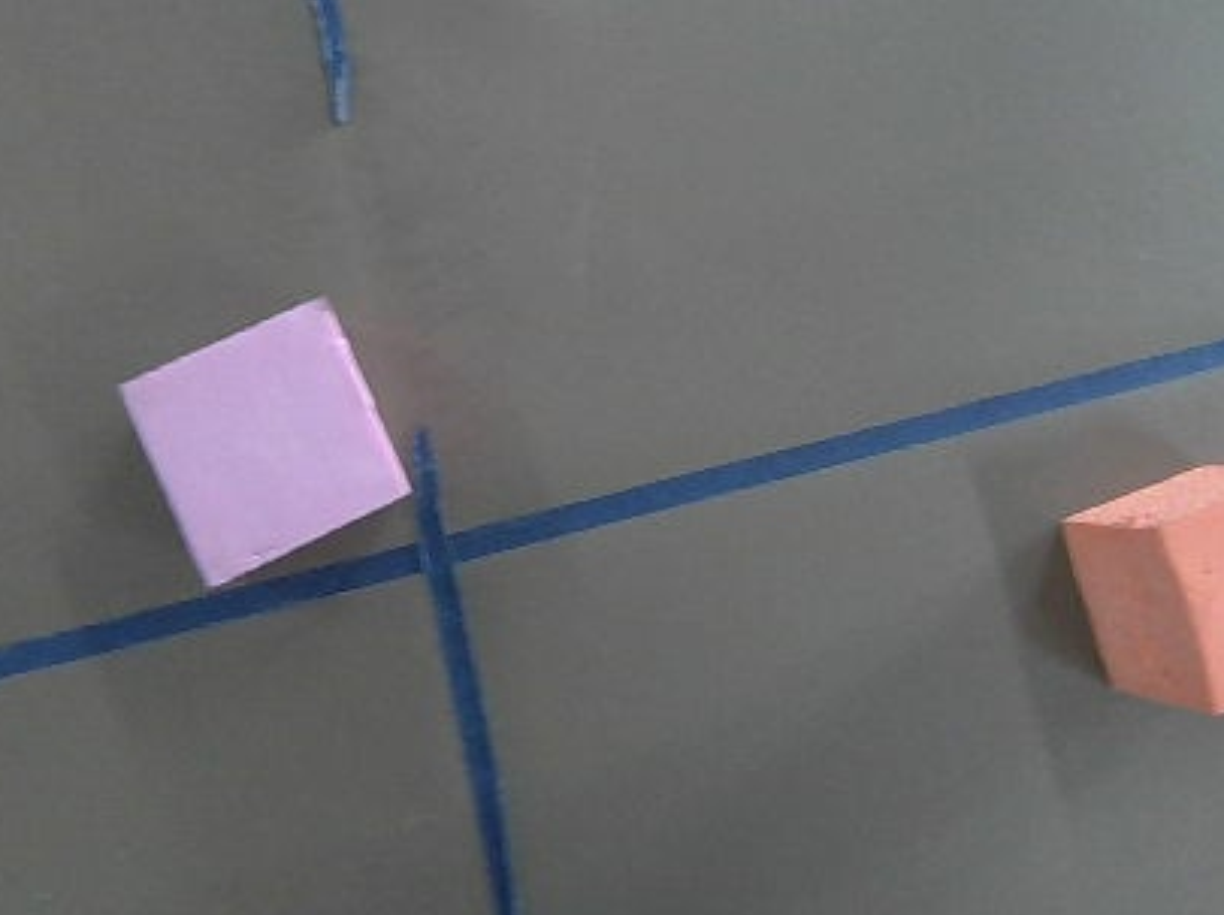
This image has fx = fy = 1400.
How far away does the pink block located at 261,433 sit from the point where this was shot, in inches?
15.1 in
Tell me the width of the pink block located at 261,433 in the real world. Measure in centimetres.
5.9 cm
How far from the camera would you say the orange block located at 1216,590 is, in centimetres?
43.3 cm
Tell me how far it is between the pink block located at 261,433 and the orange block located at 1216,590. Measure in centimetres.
29.1 cm
